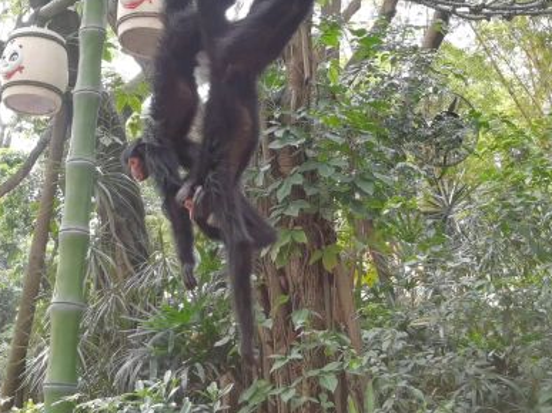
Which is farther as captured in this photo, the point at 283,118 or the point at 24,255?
the point at 24,255

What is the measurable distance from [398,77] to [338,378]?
215 cm

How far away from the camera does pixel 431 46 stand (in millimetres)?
7442

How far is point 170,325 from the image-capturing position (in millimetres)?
4976

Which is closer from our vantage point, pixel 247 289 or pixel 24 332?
pixel 247 289

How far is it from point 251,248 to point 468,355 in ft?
6.25

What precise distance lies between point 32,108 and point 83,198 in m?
0.65

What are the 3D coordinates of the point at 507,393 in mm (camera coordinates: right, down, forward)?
(1069, 870, 4113)

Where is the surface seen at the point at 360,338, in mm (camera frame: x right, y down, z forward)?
(407, 641, 4255)

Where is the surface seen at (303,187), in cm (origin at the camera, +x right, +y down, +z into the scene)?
(13, -10, 431)

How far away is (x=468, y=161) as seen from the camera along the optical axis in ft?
27.4

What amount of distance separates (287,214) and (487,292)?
1.01m

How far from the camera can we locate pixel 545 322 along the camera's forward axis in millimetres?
4047

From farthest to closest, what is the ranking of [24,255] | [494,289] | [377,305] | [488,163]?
[24,255], [488,163], [377,305], [494,289]

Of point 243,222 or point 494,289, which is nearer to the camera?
point 243,222

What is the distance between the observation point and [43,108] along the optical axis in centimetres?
370

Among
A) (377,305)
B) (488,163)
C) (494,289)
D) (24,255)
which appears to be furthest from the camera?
(24,255)

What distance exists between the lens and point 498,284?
4112 mm

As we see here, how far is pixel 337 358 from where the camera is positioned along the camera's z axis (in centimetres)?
422

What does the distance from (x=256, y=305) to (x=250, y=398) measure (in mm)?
475

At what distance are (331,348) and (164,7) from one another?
1.78m

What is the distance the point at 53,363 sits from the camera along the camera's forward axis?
3.19 metres

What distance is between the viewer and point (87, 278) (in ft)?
19.7
